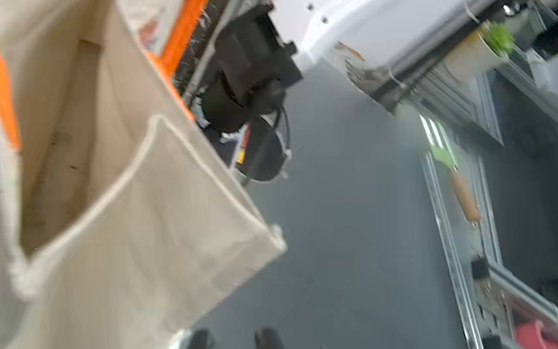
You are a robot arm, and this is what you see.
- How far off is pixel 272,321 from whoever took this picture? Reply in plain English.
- Depth: 45.1 centimetres.
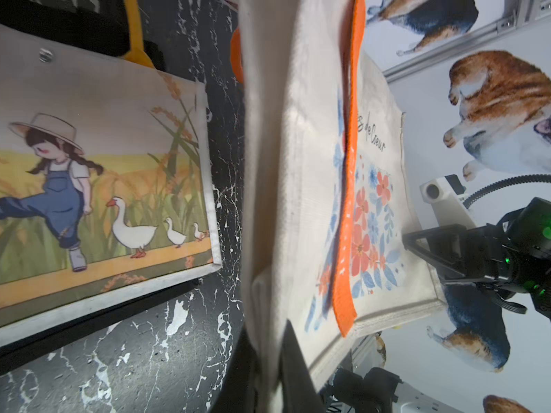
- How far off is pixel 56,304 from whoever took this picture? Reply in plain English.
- Depth: 21.2 centimetres.
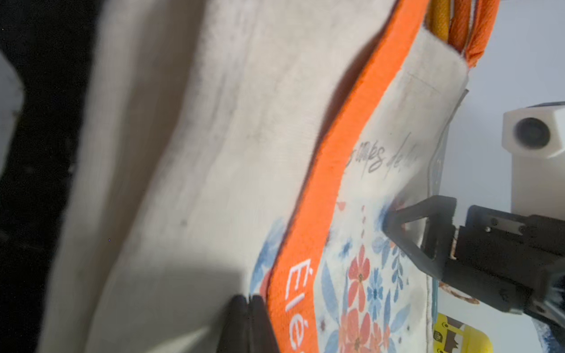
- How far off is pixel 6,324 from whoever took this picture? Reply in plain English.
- Depth: 6.0 centimetres.
